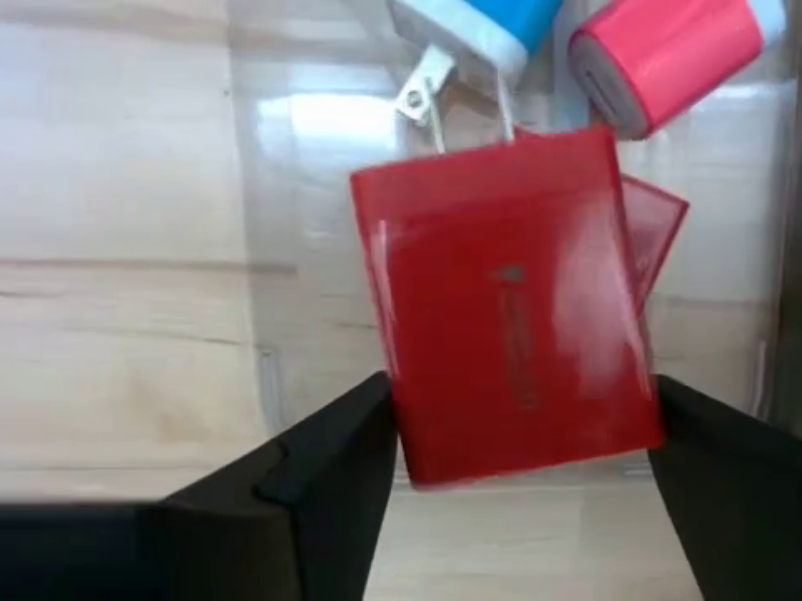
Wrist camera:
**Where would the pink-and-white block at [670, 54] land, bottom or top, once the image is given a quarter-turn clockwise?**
Bottom.

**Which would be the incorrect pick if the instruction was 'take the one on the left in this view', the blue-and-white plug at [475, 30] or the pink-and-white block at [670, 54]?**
The pink-and-white block.

